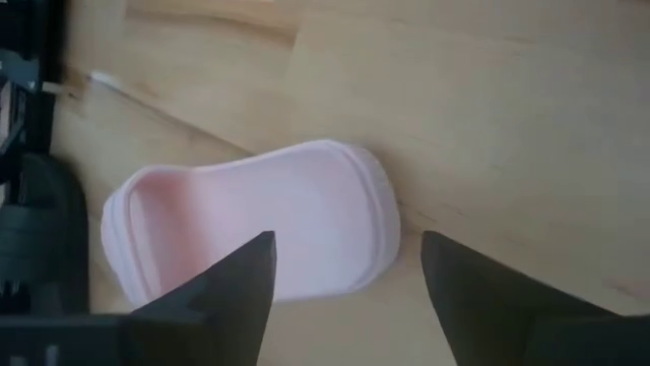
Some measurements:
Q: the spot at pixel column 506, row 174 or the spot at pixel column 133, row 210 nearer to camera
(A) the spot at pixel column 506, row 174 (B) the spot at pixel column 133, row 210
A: (A) the spot at pixel column 506, row 174
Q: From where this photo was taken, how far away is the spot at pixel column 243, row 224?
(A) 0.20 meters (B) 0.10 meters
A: (A) 0.20 meters
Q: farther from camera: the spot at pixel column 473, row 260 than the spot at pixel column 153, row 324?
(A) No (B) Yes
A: (B) Yes
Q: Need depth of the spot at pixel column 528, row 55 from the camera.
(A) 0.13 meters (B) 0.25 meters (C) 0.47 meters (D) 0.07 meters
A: (A) 0.13 meters
